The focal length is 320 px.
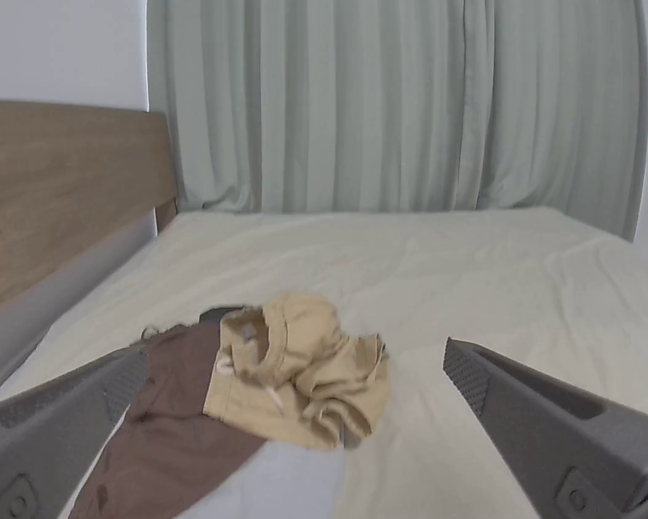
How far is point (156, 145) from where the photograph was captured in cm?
113.5

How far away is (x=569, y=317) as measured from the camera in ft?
2.156

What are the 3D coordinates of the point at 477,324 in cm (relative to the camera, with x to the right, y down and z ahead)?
(33.4, 15.0, 67.8)

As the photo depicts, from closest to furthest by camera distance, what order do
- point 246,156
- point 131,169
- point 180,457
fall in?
point 180,457
point 131,169
point 246,156

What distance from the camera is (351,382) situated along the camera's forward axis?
1.433 ft

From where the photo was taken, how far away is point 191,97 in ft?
3.853

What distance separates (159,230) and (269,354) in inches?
46.29

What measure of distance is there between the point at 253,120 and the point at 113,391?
4.628 feet

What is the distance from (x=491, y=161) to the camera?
4.897ft

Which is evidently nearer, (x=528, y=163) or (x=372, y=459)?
(x=372, y=459)

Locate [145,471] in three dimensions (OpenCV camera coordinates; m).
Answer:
(-0.189, 0.248, 0.301)

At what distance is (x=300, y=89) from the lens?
1.253 metres

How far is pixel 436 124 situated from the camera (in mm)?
1387

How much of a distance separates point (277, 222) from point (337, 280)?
1.811 feet

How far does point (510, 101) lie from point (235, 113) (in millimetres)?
1335

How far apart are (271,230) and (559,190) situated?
5.262 ft

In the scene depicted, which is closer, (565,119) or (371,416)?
(371,416)

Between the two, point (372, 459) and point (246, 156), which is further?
point (246, 156)

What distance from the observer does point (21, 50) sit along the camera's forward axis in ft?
1.434

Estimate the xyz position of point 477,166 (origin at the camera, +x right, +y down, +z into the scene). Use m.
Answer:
(0.761, -0.426, 1.442)

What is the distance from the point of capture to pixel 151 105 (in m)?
1.171

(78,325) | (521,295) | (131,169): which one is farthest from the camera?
(131,169)

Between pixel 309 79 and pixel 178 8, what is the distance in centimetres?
67.2
